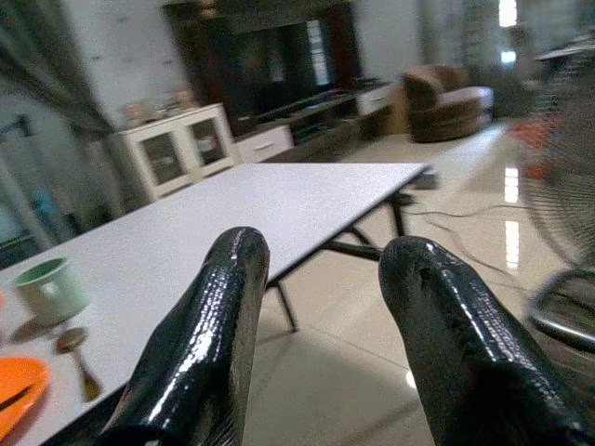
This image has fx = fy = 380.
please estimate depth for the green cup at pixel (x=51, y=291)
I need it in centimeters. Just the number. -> 53.9
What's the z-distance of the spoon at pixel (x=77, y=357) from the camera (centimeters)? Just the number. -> 45.2
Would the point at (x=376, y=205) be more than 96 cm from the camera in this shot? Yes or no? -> No.
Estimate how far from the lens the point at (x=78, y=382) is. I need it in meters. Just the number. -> 0.411
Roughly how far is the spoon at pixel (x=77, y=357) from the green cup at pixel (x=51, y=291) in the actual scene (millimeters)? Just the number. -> 139
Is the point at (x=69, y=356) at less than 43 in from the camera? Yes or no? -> Yes.
